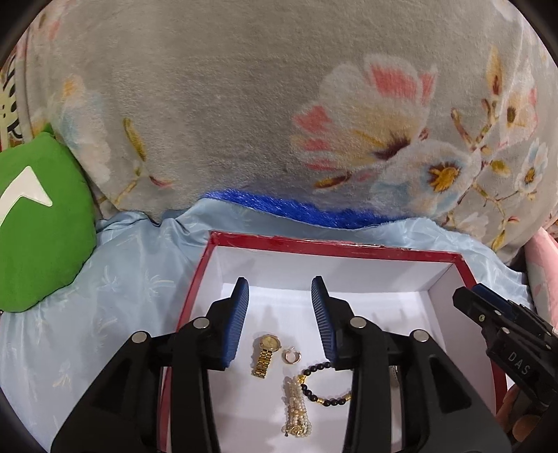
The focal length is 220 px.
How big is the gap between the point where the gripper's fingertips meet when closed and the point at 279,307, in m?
0.133

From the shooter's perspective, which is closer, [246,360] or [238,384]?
[238,384]

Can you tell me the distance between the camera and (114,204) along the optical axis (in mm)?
305

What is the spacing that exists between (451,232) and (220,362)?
1.665ft

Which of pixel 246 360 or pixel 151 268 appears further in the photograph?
pixel 151 268

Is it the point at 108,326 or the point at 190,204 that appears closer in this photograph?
the point at 108,326

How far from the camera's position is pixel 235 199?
1.015ft

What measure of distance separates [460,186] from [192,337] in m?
0.439

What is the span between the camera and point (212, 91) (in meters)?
0.202

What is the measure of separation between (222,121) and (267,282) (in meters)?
0.205

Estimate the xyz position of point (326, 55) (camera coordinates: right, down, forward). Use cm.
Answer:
(5.0, -17.9, 16.8)

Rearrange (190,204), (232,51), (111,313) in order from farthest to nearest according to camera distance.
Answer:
1. (190,204)
2. (111,313)
3. (232,51)

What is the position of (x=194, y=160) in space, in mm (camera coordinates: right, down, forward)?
(-116, -91, 270)

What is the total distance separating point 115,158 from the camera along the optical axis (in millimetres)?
246

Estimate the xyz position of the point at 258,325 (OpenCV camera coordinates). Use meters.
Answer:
(-0.024, 0.114, 0.227)

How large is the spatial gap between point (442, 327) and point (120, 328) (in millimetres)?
431

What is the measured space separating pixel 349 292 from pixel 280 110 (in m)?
0.248

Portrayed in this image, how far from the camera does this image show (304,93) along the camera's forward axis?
0.675ft

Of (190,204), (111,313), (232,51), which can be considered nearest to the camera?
(232,51)

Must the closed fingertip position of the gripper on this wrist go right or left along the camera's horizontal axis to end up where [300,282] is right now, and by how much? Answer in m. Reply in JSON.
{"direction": "right", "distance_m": 0.026}

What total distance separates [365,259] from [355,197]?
0.444 ft

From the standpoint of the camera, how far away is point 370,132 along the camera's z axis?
0.237 meters

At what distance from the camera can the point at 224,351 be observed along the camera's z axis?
0.067 meters

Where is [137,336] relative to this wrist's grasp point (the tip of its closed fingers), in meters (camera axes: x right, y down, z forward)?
(-0.056, 0.009, -0.067)

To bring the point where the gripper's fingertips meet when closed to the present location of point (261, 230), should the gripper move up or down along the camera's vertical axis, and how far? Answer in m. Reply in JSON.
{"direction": "up", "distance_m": 0.028}

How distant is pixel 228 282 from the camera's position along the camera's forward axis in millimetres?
259

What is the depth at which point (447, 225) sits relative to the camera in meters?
0.367
